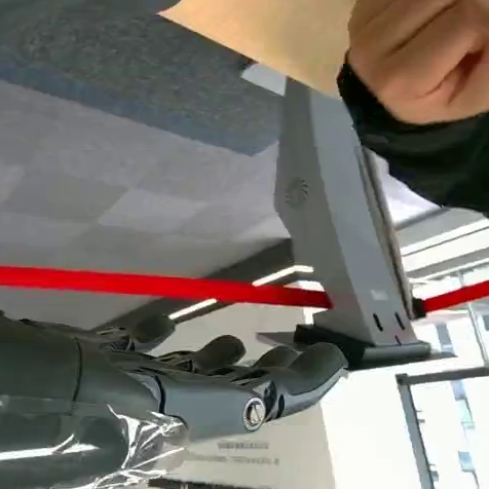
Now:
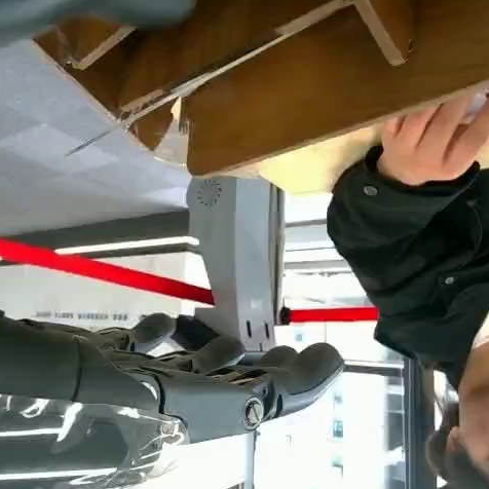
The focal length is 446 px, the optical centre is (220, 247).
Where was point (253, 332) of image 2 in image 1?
[383, 325]
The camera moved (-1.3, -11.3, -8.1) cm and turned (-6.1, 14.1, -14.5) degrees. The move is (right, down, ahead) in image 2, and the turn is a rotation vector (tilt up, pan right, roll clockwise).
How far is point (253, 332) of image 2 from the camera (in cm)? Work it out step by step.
In image 1: (383, 325)
Lens distortion: small
Without the rotation = (383, 325) rotated by (6.1, -14.1, 14.5) degrees = (249, 297)
Disparity in y = 297 − 332 = -35 px
Pixels from centre = 297 − 247 = 50 px
Depth = (focal length × move down − pixels from centre × move ahead) / disparity = (446 × (-11.3) − 50 × (-8.1)) / (-35) = (-5039.8 − (-405)) / (-35) = -4634.8 / (-35) = 132.4 cm
